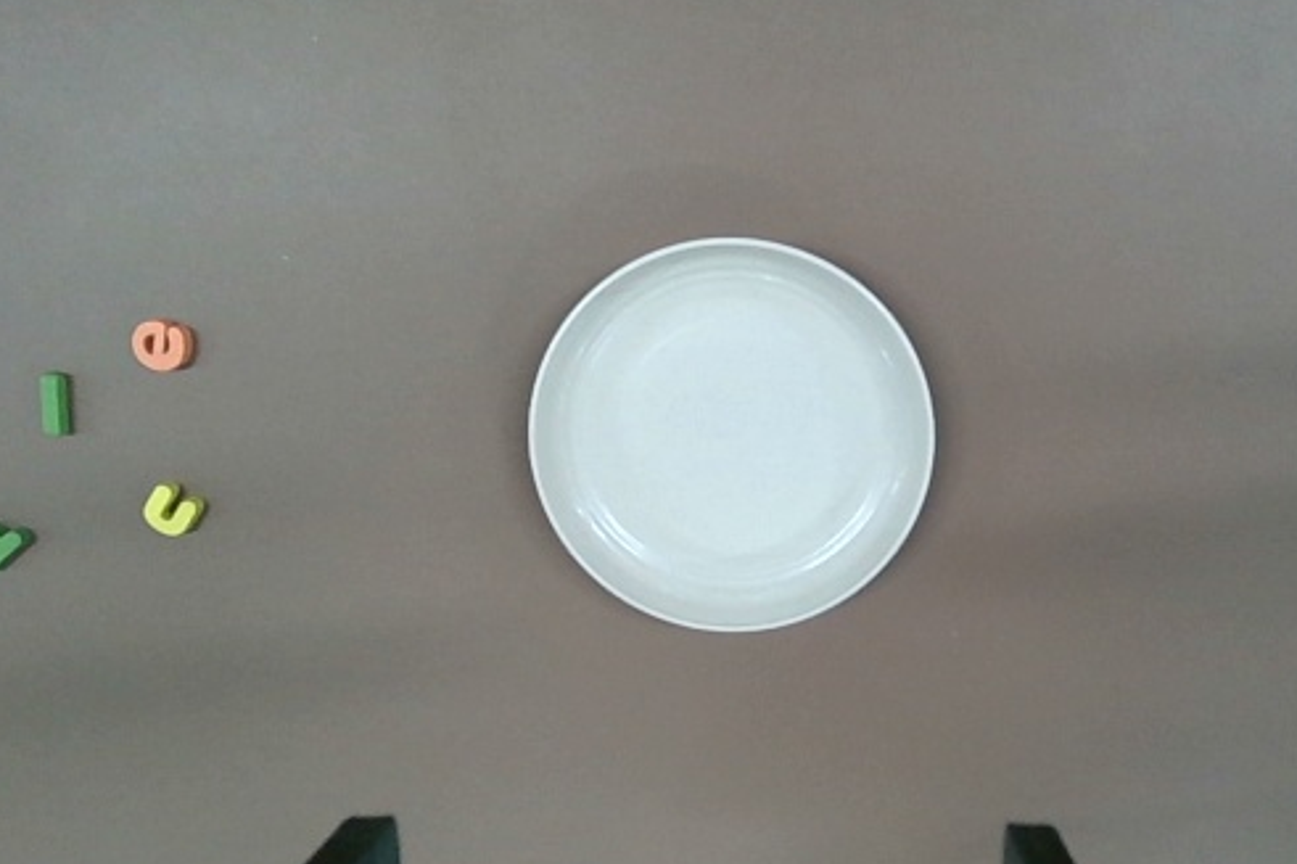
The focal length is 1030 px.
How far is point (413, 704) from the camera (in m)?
0.56
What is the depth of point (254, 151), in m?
0.49
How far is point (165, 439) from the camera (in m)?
0.52
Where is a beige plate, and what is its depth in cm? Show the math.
Pixel: (730, 434)
Opposite edges: (526, 435), (936, 435)
Apparent size = 936 - 526 = 410 px
Real size: about 20.0 cm
Depth = focal length * real size / apparent size = 1030 * 20.0 / 410 = 50.2 cm
